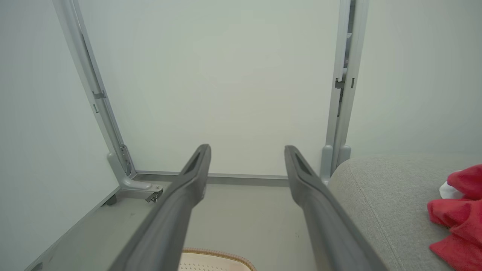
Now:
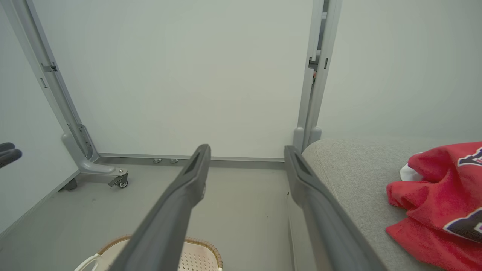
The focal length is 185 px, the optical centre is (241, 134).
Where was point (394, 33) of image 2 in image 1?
[421, 51]
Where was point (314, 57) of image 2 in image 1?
[341, 77]
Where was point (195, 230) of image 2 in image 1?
[227, 247]
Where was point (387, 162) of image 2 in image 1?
[425, 180]
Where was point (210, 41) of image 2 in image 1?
[240, 68]
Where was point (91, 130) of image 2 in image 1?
[131, 149]
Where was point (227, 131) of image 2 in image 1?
[256, 150]
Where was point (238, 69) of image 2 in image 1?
[267, 92]
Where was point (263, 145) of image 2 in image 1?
hidden
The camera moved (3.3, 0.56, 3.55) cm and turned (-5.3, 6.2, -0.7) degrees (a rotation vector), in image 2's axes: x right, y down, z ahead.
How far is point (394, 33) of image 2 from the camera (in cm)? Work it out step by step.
Match in image 1: (421, 51)
Lens distortion: too large to triangulate
Depth ≈ 54.6 cm
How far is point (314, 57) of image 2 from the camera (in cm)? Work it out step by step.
Match in image 1: (341, 77)
Lens distortion: small
Without the rotation = (341, 77) rotated by (5.3, -6.2, 0.7) degrees = (320, 62)
Shift in x = 320 - 314 = 6 px, too small to triangulate
Depth ≈ 60.9 cm
